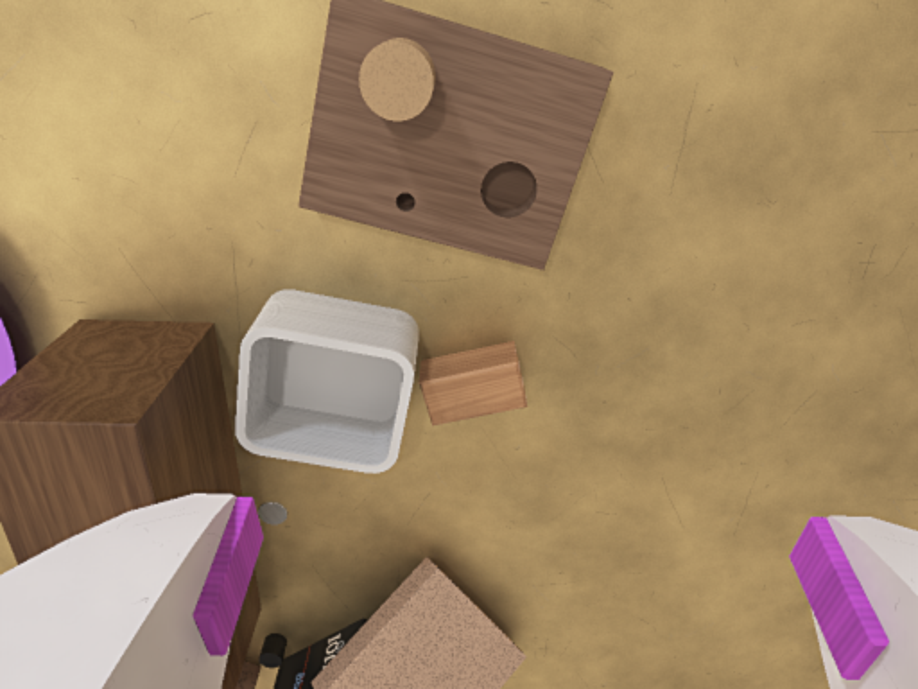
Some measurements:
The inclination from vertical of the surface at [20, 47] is 90 deg.
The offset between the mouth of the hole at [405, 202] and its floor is 1.3cm.
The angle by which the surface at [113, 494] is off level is 0 deg.
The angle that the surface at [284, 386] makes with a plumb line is 90 deg.
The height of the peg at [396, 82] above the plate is 2.6cm.
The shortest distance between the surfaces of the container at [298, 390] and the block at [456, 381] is 0.4cm.
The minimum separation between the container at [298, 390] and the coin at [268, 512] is 7.7cm.
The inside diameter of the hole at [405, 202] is 0.9cm.
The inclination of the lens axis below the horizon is 62 deg.
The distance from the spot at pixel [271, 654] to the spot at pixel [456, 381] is 28.0cm.
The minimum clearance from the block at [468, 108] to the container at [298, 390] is 5.3cm.
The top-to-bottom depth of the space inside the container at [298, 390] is 4.4cm.
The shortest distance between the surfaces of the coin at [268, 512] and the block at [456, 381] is 13.3cm.
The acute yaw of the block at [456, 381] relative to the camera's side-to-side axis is 13 deg.
